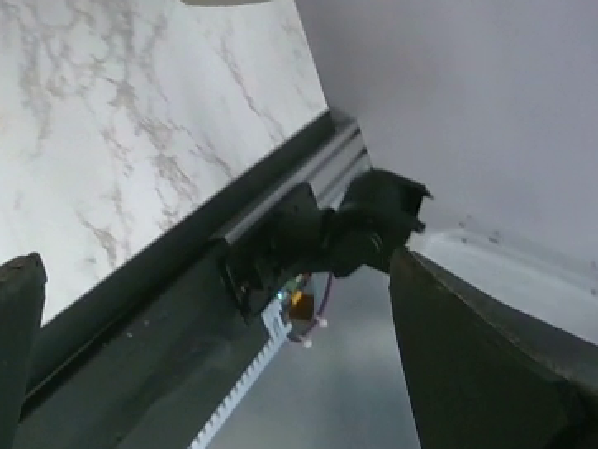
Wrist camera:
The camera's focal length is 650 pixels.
Operator: Depth to pixel (180, 326), please. Use a full sentence.
Robot: Pixel (180, 326) lies at roughly 519 mm from the camera.
Operator: I want the one farther from the camera, pixel (199, 355) or pixel (308, 124). Use a full sentence.
Robot: Comparing pixel (308, 124) and pixel (199, 355), the more distant object is pixel (308, 124).
Operator: farther from camera: pixel (431, 362) than pixel (86, 139)? Answer yes or no.
Robot: no
Operator: Which is further into the scene, pixel (118, 345) or pixel (433, 345)? Use a full sentence.
Robot: Of pixel (118, 345) and pixel (433, 345), the more distant from the viewpoint is pixel (118, 345).
Operator: Say how far pixel (308, 124) is from pixel (431, 362). Use a full sentence.
Robot: Measured point to point, pixel (308, 124) and pixel (431, 362) are 684 mm apart.
